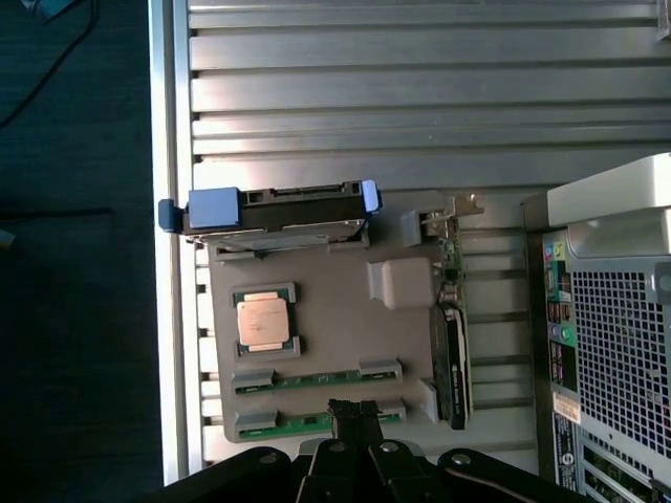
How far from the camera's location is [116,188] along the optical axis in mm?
1211

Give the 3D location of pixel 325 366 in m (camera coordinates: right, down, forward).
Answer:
(-0.008, 0.098, 0.369)

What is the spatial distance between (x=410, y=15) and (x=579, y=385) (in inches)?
14.27

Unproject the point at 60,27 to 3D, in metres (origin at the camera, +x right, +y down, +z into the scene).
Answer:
(-0.836, -0.698, 1.245)

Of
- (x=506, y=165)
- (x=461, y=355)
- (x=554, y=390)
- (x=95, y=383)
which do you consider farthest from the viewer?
(x=95, y=383)

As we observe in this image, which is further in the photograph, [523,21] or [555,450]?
[523,21]

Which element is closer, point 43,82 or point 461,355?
point 461,355

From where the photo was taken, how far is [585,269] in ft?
1.018

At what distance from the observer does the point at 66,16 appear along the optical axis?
4.093ft

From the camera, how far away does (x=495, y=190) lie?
390 mm

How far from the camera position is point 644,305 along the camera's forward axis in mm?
258

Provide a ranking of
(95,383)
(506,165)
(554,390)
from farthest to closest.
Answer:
(95,383) > (506,165) > (554,390)

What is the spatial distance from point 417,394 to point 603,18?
404 millimetres

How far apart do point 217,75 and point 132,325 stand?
100.2 cm

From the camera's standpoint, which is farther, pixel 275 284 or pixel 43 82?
pixel 43 82

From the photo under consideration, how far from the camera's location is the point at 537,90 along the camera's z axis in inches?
15.53

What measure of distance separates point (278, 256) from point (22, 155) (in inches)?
49.52

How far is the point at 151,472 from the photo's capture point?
1169mm

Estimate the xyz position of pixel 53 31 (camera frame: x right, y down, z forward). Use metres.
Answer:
(-0.855, -0.685, 1.244)

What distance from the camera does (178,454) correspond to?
0.370 meters

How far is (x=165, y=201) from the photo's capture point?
8.35 inches

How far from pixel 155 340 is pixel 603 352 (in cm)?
115.1

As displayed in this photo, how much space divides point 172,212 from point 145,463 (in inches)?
48.21
